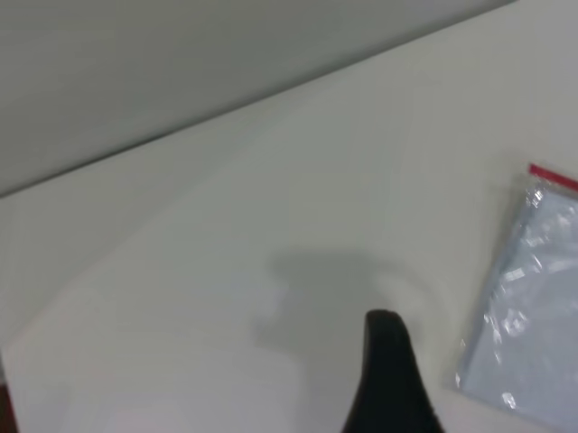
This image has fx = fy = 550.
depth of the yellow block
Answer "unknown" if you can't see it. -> unknown
Point to the bag. Answer "unknown" if you can't see it. -> x=542, y=174
How far does the camera sit from pixel x=513, y=282? -> It's about 54.5 cm away.
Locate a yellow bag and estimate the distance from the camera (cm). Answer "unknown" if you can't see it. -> unknown
the depth at pixel x=311, y=42? -> It's 56.3 cm away.
